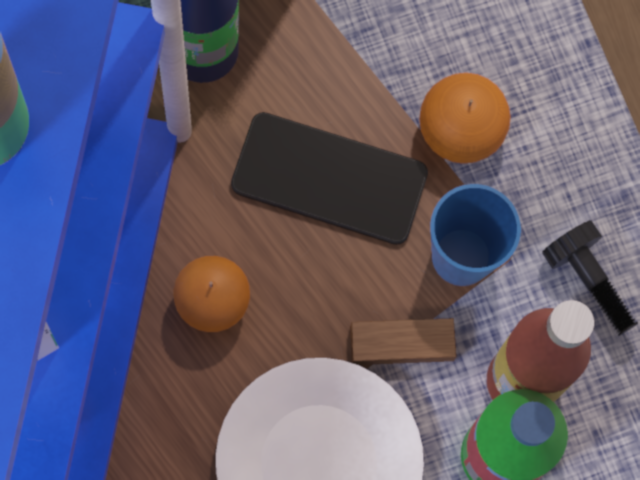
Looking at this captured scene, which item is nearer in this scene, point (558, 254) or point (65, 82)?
point (65, 82)

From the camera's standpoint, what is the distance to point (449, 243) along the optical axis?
4.994 ft

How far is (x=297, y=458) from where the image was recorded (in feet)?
4.835

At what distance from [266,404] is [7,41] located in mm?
543

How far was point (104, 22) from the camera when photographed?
100.9 centimetres

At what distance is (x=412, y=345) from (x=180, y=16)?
0.356 meters

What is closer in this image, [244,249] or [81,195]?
[81,195]

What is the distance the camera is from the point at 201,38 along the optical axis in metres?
1.451

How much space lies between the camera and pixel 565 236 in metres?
1.485

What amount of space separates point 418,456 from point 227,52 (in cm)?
35.9

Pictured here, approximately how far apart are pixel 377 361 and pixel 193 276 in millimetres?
163

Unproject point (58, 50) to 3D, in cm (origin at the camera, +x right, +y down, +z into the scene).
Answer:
(-14.1, -10.2, 100.4)

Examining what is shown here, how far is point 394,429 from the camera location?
147.4 cm

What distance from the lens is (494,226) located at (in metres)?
1.487

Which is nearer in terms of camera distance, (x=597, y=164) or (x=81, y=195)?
(x=81, y=195)

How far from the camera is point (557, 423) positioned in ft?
4.449

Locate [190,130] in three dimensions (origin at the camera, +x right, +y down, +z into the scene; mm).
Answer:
(-106, -90, 1529)

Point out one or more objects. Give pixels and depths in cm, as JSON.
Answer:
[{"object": "cup", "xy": [473, 233], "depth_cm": 152.5}, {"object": "block", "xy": [403, 341], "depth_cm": 148.4}]
